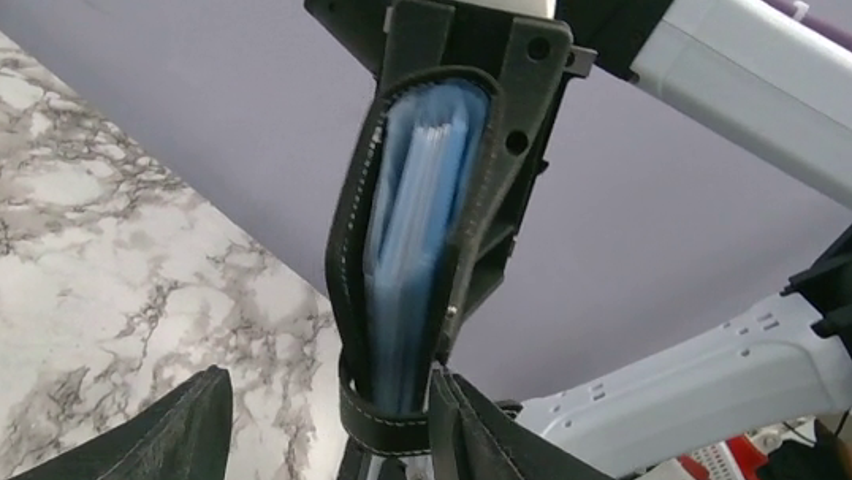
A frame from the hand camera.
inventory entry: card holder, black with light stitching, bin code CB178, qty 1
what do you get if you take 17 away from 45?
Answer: 28
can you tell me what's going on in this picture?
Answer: a dark stitched holder with blurry, bluish see-through material in it is up close in front of a gripper, with a marbled surface on the left and white and black frame or arm parts on the right.
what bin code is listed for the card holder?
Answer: CB178
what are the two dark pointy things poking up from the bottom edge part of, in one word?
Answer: gripper
Before I do anything, I need to know how wide the object seen at column 418, row 222 is.
Answer: Probably around 0.019 m.
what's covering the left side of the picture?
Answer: a marble-patterned surface
